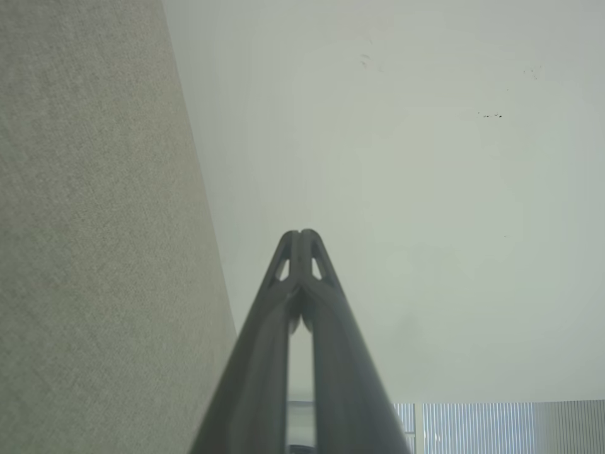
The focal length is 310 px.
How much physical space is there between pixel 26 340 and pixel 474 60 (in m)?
0.642

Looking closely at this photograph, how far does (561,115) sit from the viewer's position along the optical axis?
53.0 centimetres

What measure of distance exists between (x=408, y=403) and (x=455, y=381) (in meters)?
0.213

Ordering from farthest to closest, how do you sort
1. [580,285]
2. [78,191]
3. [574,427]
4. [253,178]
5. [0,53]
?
[574,427] → [580,285] → [253,178] → [78,191] → [0,53]

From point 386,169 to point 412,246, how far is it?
219mm

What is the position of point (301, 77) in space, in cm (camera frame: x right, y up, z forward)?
(-0.2, 26.0, 52.1)

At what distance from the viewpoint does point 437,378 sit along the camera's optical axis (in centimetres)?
107.1

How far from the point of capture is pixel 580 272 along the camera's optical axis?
29.56 inches

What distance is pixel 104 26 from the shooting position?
0.192 m

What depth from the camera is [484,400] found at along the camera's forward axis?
1060 mm

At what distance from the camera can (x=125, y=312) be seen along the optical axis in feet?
0.723

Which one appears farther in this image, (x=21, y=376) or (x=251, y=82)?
(x=251, y=82)

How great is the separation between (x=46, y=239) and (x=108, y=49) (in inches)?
5.12

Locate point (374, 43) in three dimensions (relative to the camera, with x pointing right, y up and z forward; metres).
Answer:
(0.117, 0.302, 0.485)

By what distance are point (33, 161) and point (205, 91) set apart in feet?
1.477

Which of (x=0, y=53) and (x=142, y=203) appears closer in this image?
(x=0, y=53)

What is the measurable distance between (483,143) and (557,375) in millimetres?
914

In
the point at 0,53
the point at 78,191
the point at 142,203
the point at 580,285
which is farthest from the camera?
the point at 580,285

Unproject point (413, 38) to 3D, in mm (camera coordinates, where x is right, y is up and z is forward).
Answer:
(181, 308, 476)

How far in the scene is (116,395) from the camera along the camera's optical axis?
214mm

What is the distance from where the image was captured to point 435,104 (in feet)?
1.761

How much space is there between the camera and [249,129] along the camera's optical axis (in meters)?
0.582

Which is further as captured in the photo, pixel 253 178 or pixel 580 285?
pixel 580 285
